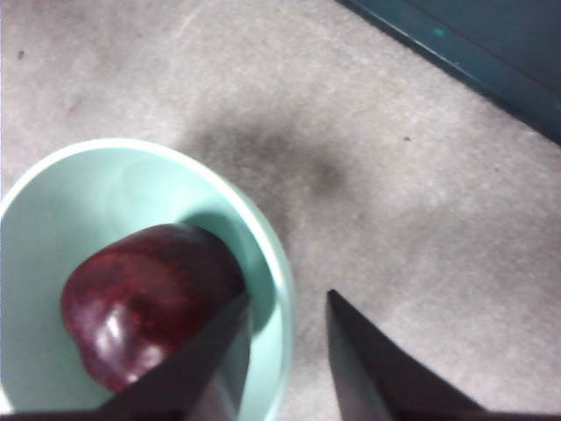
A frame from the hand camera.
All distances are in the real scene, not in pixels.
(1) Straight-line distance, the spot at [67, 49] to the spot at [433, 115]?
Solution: Somewhere around 17.5 centimeters.
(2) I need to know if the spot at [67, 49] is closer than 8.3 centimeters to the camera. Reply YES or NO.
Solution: NO
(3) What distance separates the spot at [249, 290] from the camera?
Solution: Estimated at 15.7 centimeters.
